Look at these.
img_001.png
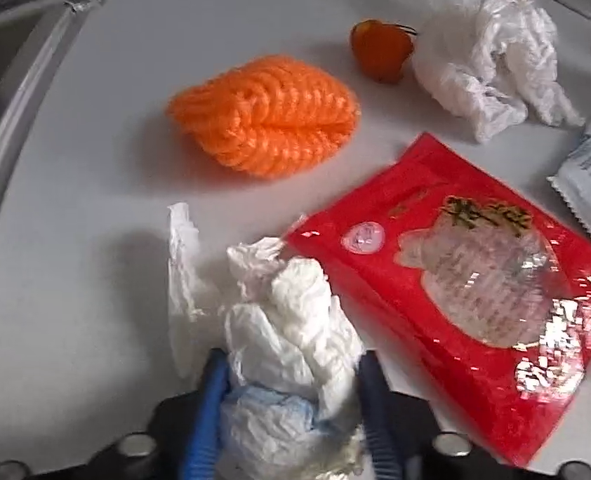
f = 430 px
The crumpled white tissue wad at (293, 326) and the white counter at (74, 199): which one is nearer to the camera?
Comparing the crumpled white tissue wad at (293, 326) with the white counter at (74, 199), the nearer to the camera is the crumpled white tissue wad.
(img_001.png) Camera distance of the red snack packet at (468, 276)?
Seen from the camera, the red snack packet at (468, 276) lies at a depth of 143 mm.
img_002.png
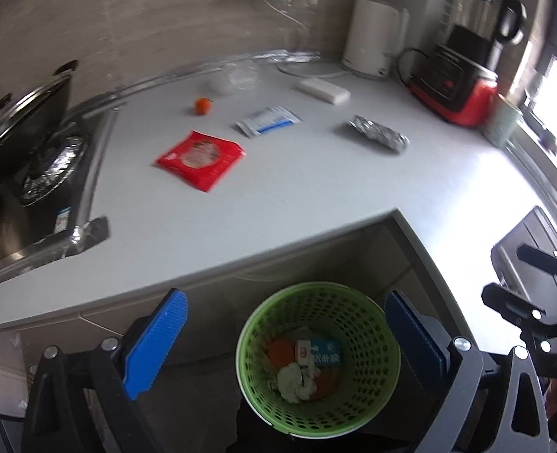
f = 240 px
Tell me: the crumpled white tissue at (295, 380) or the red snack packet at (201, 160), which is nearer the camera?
Of the crumpled white tissue at (295, 380) and the red snack packet at (201, 160), the one in front from the camera's view is the red snack packet.
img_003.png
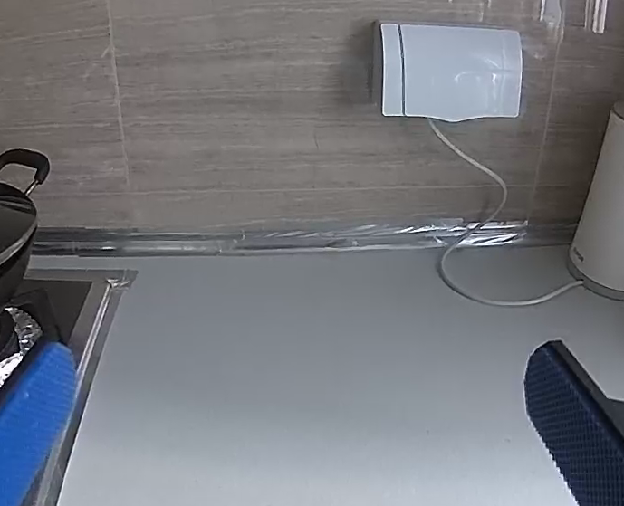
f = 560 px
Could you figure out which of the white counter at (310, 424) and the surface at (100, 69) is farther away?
Seen from the camera, of the white counter at (310, 424) and the surface at (100, 69) the further one is the surface at (100, 69).
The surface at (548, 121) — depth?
The surface at (548, 121) sits 743 mm from the camera.
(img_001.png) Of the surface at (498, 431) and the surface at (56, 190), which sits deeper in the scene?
From the camera's viewpoint, the farther of the surface at (498, 431) and the surface at (56, 190) is the surface at (56, 190).
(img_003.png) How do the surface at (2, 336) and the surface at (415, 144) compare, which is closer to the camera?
Looking at the surface at (2, 336) and the surface at (415, 144), the camera sits closer to the surface at (2, 336).
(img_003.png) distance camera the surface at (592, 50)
Judging by eye, the surface at (592, 50) is 685 mm from the camera.
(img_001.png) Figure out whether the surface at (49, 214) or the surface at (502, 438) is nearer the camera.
In the comparison between the surface at (502, 438) and the surface at (49, 214), the closer to the camera is the surface at (502, 438).
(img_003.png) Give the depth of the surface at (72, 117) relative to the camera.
The depth of the surface at (72, 117) is 687 mm.
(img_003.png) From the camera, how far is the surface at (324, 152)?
Looking through the camera, the surface at (324, 152) is about 746 mm away.
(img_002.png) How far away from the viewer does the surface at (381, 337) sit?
The surface at (381, 337) is at a depth of 381 mm.
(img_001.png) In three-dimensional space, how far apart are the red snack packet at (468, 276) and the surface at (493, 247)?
The red snack packet at (468, 276) and the surface at (493, 247) sit about 18 mm from each other.
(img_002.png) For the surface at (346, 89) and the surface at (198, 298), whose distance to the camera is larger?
Between the surface at (346, 89) and the surface at (198, 298), the object deeper in the scene is the surface at (346, 89).
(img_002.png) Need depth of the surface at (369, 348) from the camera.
From the lens, the surface at (369, 348) is about 418 mm away.
